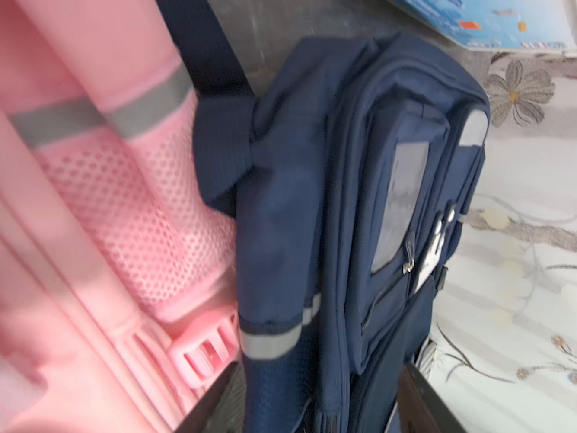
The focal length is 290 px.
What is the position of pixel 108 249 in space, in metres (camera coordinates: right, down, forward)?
(-0.064, 0.011, 0.112)

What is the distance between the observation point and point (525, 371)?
0.52 m

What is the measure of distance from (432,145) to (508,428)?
2.276 feet

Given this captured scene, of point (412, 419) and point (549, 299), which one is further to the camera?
point (549, 299)

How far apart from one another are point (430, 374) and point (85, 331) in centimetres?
78.4

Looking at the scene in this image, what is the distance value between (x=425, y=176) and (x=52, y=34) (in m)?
0.21

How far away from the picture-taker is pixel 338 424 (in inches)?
7.62

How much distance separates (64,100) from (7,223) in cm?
3.6

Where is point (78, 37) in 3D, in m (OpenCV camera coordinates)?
(-0.052, -0.042, 0.078)

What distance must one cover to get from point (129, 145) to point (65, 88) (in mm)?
21

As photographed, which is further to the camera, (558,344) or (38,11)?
(558,344)

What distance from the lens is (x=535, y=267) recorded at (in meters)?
0.48

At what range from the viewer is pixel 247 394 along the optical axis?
131 mm

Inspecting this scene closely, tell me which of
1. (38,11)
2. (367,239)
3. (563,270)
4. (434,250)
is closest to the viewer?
(38,11)

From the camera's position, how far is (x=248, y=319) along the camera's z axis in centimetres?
12.4

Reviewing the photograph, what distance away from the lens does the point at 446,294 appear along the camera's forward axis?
24.01 inches

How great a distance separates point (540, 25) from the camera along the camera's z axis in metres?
0.18

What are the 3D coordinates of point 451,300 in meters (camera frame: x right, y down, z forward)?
(0.358, 0.173, 0.605)

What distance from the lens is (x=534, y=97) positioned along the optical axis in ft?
1.42

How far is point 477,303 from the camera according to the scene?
0.56 meters

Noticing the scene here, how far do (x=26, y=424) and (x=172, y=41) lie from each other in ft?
0.43

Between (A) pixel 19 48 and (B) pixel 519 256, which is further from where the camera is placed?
(B) pixel 519 256

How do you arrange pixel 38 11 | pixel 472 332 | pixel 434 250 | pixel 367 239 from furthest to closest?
pixel 472 332 > pixel 434 250 > pixel 367 239 > pixel 38 11
